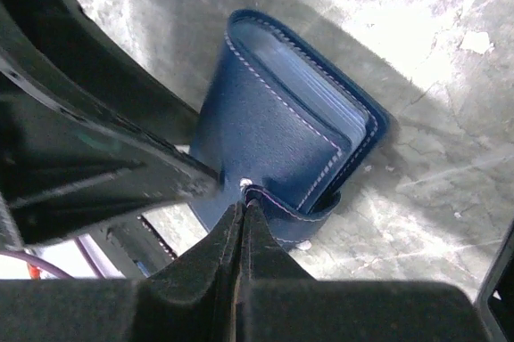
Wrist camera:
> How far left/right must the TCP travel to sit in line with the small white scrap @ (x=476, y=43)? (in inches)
About 2.7 inches right.
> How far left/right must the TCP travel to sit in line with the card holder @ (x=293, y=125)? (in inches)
About 0.7 inches right.
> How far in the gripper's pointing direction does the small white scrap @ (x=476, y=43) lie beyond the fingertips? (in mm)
Roughly 18 millimeters ahead of the tips.
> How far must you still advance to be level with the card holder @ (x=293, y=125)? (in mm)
14 millimeters in the pointing direction.
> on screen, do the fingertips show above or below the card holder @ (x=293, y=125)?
In the camera image, the fingertips are below the card holder @ (x=293, y=125).
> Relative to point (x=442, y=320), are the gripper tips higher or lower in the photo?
In the photo, the gripper tips appear higher than point (x=442, y=320).
